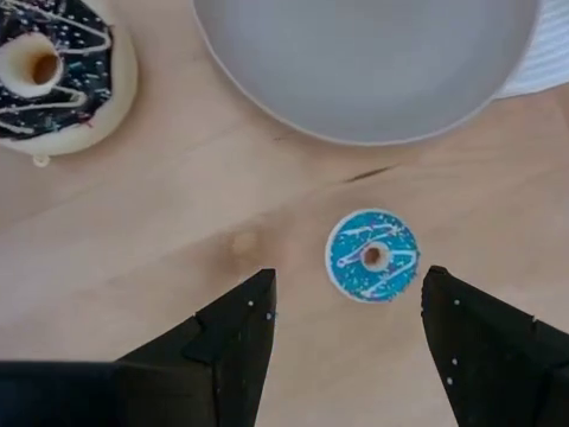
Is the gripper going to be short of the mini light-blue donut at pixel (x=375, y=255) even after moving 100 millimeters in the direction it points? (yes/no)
No

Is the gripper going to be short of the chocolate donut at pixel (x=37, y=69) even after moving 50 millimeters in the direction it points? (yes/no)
Yes

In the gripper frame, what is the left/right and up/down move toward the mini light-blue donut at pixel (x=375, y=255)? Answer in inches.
Right 1.1 inches; down 1.3 inches

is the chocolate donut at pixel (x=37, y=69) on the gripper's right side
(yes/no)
No

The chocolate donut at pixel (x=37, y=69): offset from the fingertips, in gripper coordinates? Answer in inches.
Left 5.6 inches; up 2.4 inches; forward 4.2 inches

